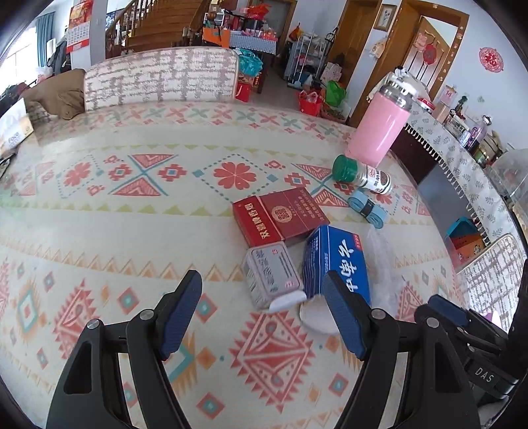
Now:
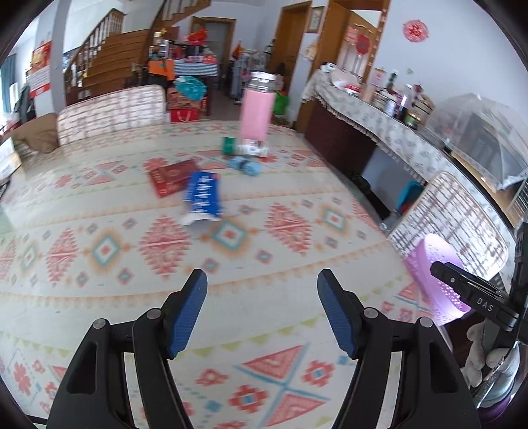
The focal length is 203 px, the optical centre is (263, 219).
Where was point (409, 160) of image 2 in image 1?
[472, 200]
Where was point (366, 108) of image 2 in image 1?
[440, 130]
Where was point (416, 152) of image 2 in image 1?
[481, 195]
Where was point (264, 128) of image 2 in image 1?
[383, 151]
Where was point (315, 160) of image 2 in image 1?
[421, 204]
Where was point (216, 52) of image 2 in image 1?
[275, 30]
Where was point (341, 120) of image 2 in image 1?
[410, 134]
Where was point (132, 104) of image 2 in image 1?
[192, 68]
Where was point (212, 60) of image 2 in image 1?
[271, 37]
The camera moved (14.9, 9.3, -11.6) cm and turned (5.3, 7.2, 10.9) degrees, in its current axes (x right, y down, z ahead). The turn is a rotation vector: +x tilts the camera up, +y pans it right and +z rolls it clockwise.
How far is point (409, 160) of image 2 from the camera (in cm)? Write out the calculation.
Match in image 1: (472, 200)
Lens distortion: too large to triangulate
Estimated depth ≈ 82.6 cm
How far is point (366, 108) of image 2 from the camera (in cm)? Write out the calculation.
Match in image 1: (440, 130)
Lens distortion: too large to triangulate
Estimated depth ≈ 100.1 cm
